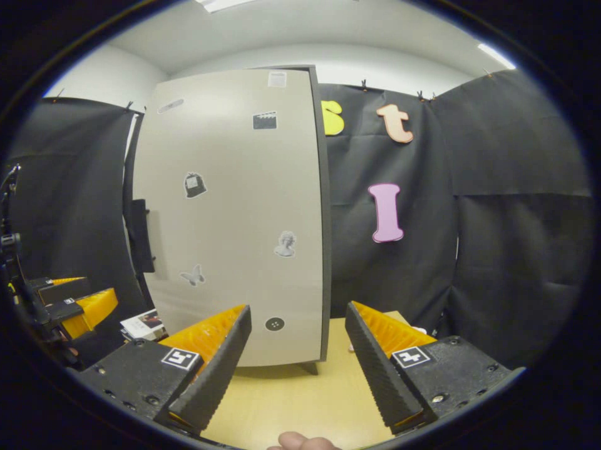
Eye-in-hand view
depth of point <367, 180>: 94.7 centimeters
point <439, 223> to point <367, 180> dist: 47.1 centimeters
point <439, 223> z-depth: 88.7 centimeters
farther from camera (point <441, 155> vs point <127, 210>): point <441, 155>
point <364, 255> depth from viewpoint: 93.8 centimeters
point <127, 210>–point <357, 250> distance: 115.5 centimeters
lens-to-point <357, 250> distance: 94.1 centimeters
